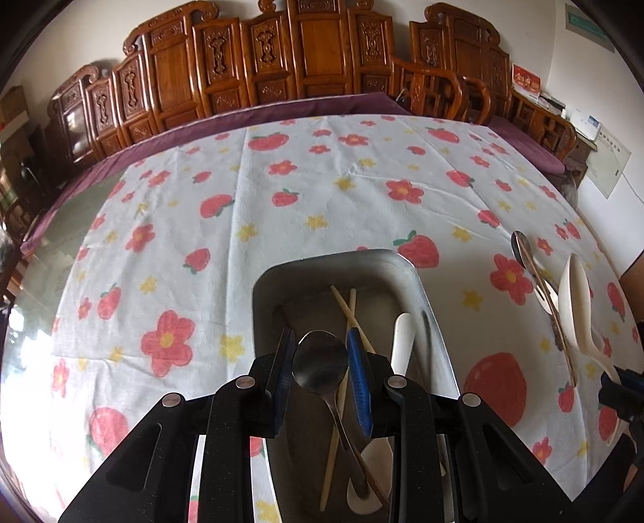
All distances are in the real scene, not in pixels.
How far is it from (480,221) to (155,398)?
0.438m

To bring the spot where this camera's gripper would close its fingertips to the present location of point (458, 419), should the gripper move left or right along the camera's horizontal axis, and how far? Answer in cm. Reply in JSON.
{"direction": "right", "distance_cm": 4.3}

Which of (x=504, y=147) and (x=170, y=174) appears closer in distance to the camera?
(x=170, y=174)

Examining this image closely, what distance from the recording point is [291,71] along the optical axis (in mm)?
844

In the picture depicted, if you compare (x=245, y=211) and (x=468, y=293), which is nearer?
(x=468, y=293)

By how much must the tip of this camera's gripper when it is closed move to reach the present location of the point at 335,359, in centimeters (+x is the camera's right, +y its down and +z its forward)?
(0.8, 1.2, -0.3)

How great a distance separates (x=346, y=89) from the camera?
931 mm

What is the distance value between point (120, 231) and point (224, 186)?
200 millimetres

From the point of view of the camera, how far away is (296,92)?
36.16 inches

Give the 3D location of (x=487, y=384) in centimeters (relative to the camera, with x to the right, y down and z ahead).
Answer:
(15.0, 10.1, 17.1)

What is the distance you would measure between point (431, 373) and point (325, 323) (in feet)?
0.323

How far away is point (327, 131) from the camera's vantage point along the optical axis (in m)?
0.441

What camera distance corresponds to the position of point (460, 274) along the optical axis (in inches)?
9.43

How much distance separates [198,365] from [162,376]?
44 mm

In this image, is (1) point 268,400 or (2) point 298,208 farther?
(2) point 298,208

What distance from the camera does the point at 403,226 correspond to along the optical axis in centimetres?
28.1

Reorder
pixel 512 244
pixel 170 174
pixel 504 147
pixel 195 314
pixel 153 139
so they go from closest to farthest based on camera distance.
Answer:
pixel 195 314 < pixel 512 244 < pixel 170 174 < pixel 504 147 < pixel 153 139

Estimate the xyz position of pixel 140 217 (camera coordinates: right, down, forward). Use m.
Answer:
(-0.298, -0.091, 0.319)

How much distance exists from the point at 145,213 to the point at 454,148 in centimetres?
59.7

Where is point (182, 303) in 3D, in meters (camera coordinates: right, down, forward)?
(-0.146, 0.031, 0.230)

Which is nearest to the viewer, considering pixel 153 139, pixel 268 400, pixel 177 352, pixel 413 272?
pixel 268 400

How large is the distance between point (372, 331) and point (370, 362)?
121 mm

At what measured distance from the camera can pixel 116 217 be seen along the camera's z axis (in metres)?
0.331

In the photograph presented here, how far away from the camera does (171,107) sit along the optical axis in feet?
2.738

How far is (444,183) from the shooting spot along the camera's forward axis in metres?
0.335

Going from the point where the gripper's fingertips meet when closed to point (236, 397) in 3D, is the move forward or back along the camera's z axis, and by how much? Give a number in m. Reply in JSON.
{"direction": "back", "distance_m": 0.063}

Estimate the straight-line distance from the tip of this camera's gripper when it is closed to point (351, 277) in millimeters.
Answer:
91
